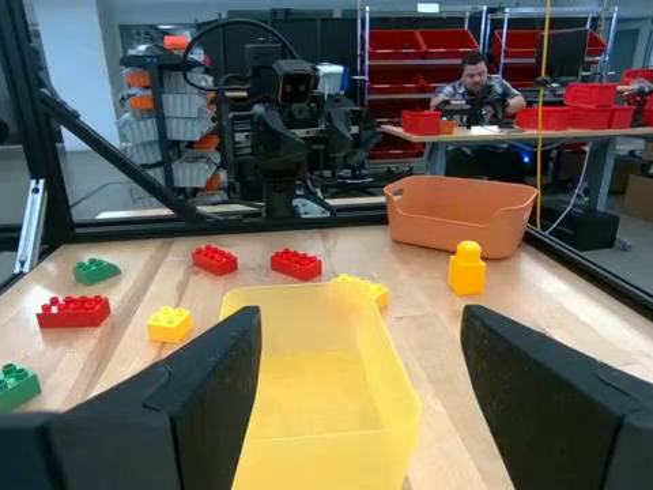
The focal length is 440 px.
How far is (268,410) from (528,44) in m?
4.352

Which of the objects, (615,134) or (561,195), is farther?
(561,195)

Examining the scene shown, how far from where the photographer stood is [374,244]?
26.27 inches

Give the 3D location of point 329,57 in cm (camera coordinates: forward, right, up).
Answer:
(385.7, 2.6, 164.5)

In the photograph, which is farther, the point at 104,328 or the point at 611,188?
the point at 611,188

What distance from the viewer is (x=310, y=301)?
0.391 metres

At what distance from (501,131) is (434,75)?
1467 mm

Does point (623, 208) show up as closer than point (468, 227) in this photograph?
No

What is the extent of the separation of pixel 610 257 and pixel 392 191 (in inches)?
99.82

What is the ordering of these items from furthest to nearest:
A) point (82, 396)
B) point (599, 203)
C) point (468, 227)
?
1. point (599, 203)
2. point (468, 227)
3. point (82, 396)

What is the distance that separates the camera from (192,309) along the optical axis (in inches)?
18.94

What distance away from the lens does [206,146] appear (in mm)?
3197

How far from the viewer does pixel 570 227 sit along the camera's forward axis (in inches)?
113.05

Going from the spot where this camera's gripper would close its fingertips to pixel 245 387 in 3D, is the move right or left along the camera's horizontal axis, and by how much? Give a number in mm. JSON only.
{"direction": "left", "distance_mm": 25}

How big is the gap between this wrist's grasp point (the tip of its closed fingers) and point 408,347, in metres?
0.315

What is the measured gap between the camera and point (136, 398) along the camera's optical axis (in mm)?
61

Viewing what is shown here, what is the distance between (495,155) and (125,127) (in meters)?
2.457

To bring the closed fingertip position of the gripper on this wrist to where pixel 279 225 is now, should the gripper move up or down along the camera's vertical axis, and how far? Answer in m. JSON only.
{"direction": "up", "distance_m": 0.052}

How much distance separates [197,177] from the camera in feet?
9.506

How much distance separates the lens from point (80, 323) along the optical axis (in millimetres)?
447

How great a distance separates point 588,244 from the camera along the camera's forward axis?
280.2 centimetres

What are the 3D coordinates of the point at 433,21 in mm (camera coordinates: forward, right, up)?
(3772, 913, 1921)

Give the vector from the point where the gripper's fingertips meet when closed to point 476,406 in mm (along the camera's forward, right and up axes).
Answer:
(224, 106, -103)

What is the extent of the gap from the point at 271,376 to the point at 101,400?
0.322 m

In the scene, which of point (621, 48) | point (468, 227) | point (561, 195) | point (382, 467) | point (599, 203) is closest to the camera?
point (382, 467)

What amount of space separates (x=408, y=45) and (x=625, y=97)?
170.8cm

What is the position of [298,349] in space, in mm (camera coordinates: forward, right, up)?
(402, -26, -96)
